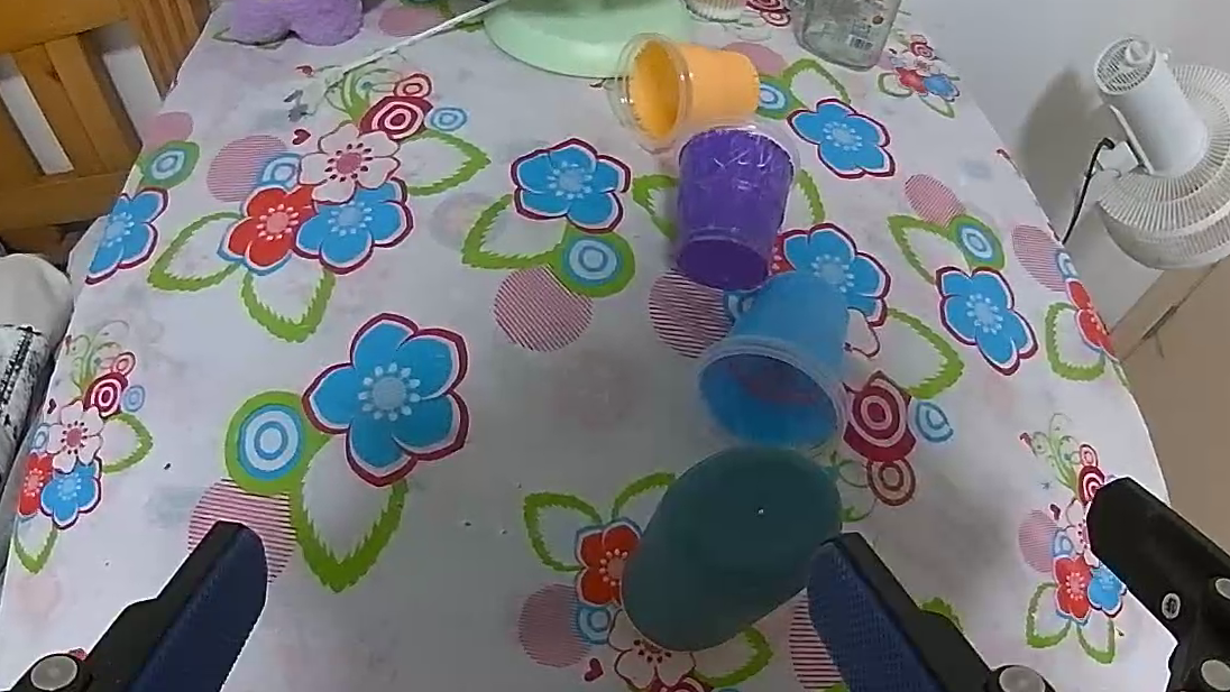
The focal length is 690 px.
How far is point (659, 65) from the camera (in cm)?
43.7
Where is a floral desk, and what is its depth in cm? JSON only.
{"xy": [414, 249], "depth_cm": 40.4}
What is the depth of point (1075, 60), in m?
0.648
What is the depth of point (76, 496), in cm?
31.0
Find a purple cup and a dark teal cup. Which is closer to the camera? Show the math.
Purple cup: at (734, 204), depth: about 35.3 cm
Dark teal cup: at (734, 546), depth: about 19.9 cm
Compare the depths: 19.9 < 35.3
Closer to the camera: dark teal cup
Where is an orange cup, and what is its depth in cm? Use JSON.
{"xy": [695, 86], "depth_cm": 40.4}
